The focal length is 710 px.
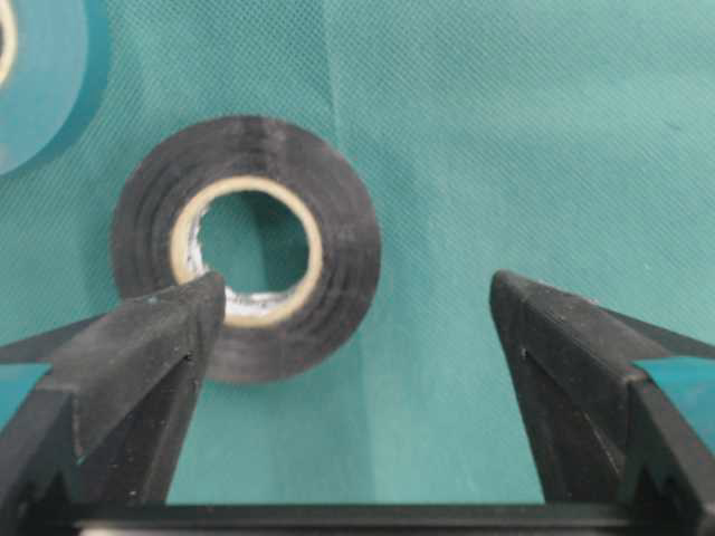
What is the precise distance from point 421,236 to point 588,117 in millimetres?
56

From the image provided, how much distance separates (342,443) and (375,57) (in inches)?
4.28

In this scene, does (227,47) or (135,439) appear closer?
(135,439)

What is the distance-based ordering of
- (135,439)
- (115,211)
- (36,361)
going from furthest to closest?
1. (115,211)
2. (135,439)
3. (36,361)

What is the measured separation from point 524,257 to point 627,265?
29 millimetres

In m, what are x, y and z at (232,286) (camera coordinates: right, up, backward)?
(-0.032, -0.007, -0.198)

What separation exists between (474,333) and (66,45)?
13.0 cm

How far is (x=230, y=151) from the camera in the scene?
0.580 ft

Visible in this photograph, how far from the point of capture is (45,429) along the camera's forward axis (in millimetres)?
88

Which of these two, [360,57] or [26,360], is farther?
[360,57]

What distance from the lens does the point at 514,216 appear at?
0.648 feet

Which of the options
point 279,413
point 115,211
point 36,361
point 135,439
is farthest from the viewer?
point 279,413

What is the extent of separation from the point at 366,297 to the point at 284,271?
27 millimetres

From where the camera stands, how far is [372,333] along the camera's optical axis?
0.201 m

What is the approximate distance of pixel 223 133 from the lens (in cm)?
17.7

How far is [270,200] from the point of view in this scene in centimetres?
19.3

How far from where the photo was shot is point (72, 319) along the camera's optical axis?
19.9 centimetres

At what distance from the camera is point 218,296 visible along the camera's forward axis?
0.155 metres

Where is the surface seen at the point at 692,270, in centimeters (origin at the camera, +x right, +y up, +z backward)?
(9.8, -0.2, -20.1)

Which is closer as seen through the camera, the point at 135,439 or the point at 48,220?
the point at 135,439

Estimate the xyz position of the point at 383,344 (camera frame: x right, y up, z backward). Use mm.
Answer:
(10, -23, -201)

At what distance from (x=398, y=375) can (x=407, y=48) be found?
0.297 feet

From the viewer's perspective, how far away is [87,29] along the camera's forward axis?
0.171 m
